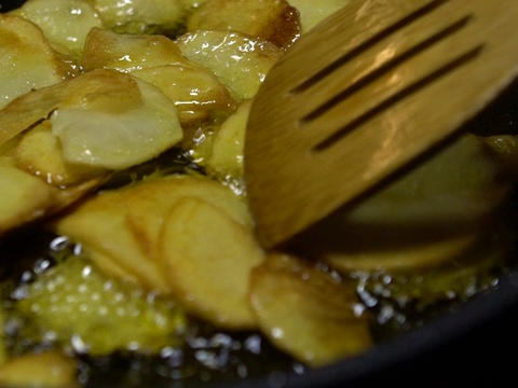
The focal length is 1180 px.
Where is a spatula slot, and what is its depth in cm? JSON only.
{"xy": [384, 68], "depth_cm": 32.1}
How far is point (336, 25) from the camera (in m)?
0.343
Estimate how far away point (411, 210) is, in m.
0.325
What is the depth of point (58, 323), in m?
0.309
